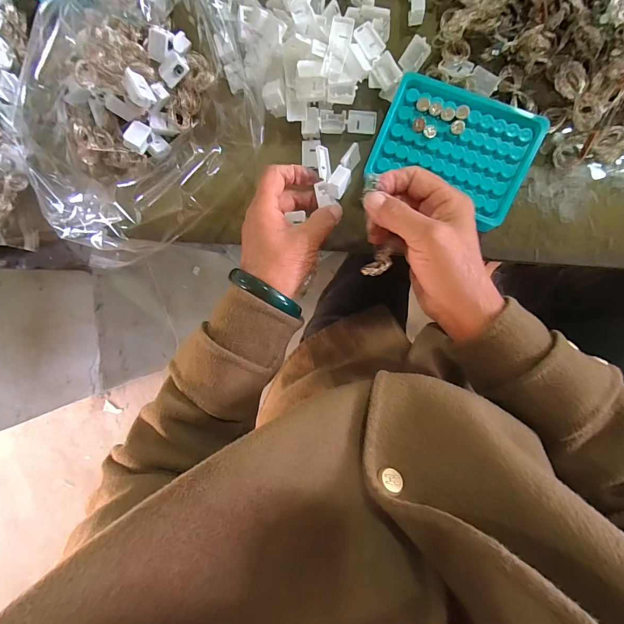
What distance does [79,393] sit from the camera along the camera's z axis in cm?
112.7

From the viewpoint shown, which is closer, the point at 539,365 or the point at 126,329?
the point at 539,365

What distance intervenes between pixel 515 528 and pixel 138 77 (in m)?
0.44

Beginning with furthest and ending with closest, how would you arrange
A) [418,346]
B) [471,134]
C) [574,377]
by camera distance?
[418,346], [471,134], [574,377]

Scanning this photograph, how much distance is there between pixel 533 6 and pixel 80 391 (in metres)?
1.37

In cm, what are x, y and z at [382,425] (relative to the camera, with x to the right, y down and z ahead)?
(4.6, 7.4, 21.6)

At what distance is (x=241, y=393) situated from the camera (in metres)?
0.29

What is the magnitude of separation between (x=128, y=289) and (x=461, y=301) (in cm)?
123.9

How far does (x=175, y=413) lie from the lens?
10.90 inches

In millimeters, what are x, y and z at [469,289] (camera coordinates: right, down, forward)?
(111, -16, 233)

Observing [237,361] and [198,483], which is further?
[237,361]

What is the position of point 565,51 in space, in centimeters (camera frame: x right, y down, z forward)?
(21.4, -21.8, 28.2)

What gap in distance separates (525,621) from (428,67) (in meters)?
0.39

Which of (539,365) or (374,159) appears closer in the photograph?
(539,365)

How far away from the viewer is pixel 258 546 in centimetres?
17.2

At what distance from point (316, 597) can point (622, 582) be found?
13.1 cm

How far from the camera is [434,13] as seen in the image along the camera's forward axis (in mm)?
310

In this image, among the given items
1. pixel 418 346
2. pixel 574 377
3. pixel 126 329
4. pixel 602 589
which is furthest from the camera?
pixel 126 329

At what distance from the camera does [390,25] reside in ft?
1.03

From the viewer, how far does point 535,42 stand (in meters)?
0.27

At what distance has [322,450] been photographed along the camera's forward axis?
20.4 cm

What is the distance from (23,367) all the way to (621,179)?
128.6cm

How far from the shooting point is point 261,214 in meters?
0.28
